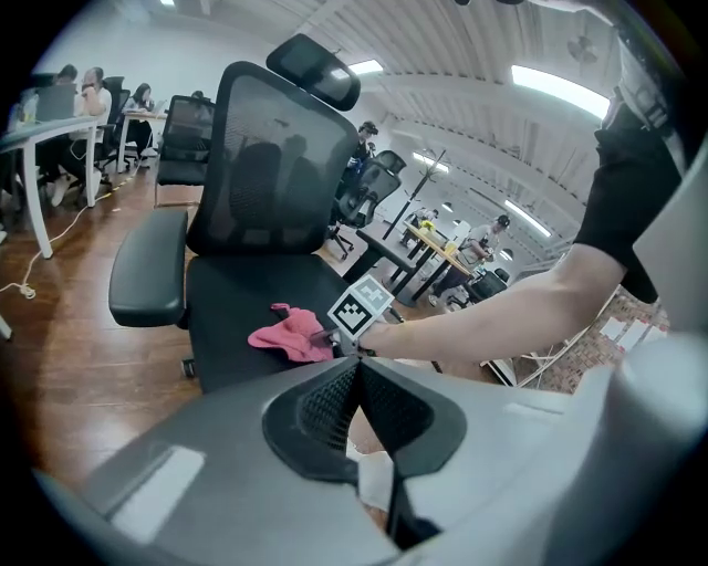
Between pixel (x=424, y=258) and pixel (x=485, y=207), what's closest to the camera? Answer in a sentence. The closer one is pixel (x=424, y=258).
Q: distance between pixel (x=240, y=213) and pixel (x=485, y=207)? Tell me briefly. Close to 551 cm.
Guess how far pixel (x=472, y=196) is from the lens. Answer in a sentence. It's 387 cm away.
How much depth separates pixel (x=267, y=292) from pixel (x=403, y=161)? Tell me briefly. Estimated 92 cm.
